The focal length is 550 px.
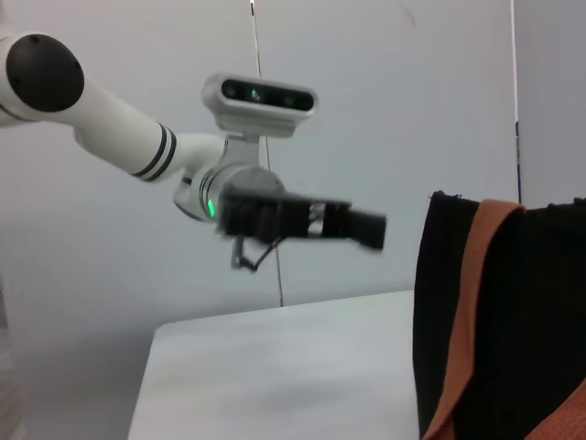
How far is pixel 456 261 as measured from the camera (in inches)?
12.40

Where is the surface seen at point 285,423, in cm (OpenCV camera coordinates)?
(-1.2, 18.0, 49.5)

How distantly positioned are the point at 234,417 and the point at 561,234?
1.154 feet

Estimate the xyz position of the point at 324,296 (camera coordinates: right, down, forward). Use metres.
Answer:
(0.040, 0.119, 0.877)

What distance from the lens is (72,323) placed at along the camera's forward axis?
2.679 ft

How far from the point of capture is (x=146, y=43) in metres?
0.781

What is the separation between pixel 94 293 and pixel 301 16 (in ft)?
1.659

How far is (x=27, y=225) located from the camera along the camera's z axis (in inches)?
31.06

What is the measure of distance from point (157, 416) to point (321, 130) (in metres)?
0.481

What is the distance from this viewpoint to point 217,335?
744 millimetres

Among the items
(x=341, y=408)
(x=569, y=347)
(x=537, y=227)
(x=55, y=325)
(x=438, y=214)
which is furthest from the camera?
(x=55, y=325)

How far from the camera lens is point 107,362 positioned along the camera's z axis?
832 mm

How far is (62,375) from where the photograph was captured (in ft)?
2.703

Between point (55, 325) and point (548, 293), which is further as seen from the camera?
point (55, 325)

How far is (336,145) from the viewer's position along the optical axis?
2.783 ft

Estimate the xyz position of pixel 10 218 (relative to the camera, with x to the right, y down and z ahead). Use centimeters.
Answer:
(-40.4, -0.4, 78.4)

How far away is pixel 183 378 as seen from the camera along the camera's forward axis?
2.001 ft

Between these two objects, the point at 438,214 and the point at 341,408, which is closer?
the point at 438,214

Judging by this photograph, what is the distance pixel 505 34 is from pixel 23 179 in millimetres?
747

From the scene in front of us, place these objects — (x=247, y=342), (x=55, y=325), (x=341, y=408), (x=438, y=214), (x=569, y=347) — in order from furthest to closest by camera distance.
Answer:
(x=55, y=325), (x=247, y=342), (x=341, y=408), (x=438, y=214), (x=569, y=347)

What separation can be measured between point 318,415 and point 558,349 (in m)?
0.297

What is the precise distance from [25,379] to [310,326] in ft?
1.410

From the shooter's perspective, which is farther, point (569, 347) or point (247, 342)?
point (247, 342)
